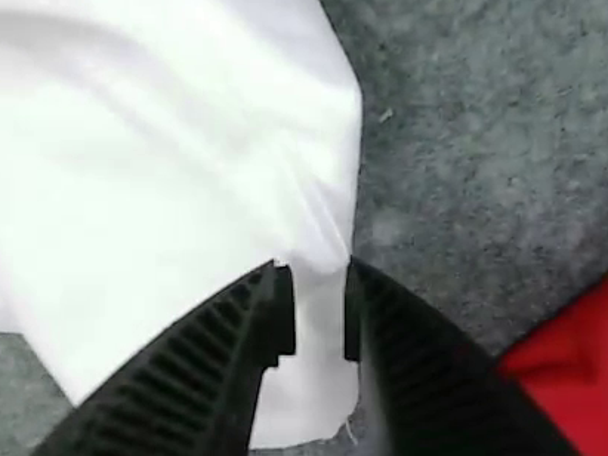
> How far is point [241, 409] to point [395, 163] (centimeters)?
approx. 6.9 centimeters
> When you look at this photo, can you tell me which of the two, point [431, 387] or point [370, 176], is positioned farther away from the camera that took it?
point [370, 176]
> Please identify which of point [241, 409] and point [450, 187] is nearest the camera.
point [241, 409]
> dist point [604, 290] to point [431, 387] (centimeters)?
approx. 7.8 centimeters
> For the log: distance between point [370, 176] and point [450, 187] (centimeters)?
approx. 1.9 centimeters
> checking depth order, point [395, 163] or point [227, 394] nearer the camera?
point [227, 394]
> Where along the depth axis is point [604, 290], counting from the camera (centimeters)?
approx. 15.4 centimeters
